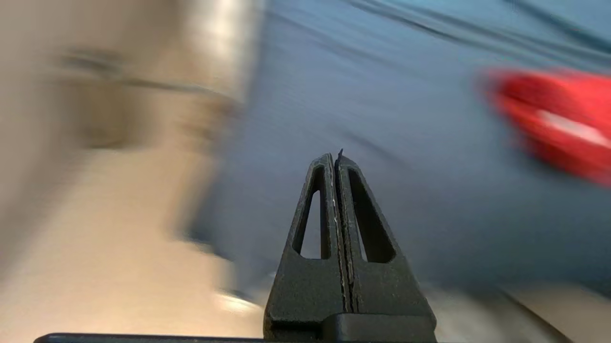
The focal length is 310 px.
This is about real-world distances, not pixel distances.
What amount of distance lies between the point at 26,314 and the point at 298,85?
30.75 inches

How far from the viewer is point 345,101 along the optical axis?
1.290ft

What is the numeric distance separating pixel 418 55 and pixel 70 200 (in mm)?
930

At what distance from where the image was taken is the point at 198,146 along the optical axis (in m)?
1.01

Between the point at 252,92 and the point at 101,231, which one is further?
the point at 101,231

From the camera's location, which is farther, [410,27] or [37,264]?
[37,264]

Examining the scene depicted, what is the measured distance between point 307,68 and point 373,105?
0.11 meters

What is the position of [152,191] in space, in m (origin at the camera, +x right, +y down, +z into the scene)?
(-0.440, 0.039, 0.891)

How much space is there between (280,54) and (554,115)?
36.8cm

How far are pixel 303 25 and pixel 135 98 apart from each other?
0.71 meters

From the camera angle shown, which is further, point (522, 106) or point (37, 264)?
point (37, 264)

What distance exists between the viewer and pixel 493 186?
0.35 meters

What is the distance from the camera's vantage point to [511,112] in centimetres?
40.7

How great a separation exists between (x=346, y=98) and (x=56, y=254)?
0.81 meters

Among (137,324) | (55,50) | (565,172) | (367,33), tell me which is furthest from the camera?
(55,50)

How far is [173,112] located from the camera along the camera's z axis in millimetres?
1114

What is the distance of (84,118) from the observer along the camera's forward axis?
89.8 centimetres

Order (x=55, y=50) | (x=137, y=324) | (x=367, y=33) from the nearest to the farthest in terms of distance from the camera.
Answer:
(x=367, y=33)
(x=137, y=324)
(x=55, y=50)

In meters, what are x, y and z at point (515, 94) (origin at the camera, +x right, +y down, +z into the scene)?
(0.281, -0.112, 0.411)

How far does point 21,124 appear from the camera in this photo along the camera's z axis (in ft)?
2.60

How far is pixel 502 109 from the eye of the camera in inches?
16.41

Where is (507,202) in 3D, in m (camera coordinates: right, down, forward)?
(0.232, 0.029, 0.354)

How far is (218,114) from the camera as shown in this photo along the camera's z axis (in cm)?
111.7
